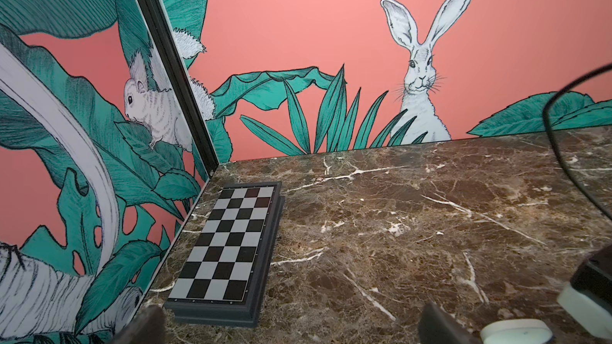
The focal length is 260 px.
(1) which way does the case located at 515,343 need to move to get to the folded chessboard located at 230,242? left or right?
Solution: left
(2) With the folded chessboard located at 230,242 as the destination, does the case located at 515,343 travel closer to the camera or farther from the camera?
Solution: farther
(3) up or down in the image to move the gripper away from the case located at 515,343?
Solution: up
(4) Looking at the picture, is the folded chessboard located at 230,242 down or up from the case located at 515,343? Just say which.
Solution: up
